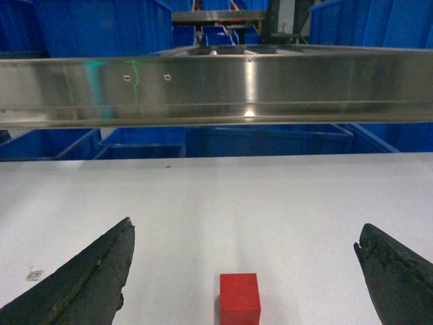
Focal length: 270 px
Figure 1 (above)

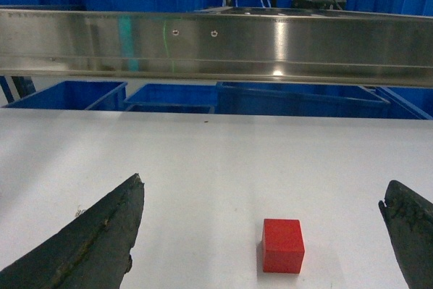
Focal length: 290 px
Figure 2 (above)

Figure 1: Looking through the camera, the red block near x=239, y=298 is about two hundred thirty-two millimetres away.
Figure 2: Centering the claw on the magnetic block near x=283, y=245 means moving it thirty-one millimetres right and one hundred fifty-eight millimetres down.
